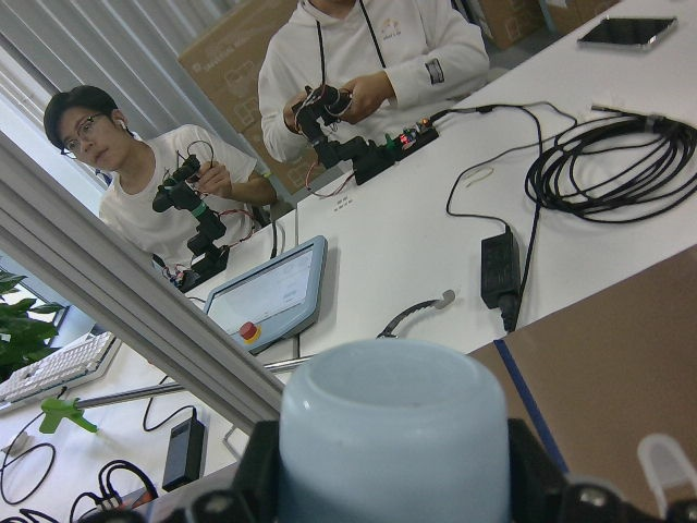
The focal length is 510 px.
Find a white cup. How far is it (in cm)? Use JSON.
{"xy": [395, 430], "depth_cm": 10.6}
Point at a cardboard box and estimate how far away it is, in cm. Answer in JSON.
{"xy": [223, 60], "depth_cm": 262.1}
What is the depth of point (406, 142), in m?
1.06
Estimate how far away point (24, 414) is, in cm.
119.6
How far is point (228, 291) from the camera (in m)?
1.02
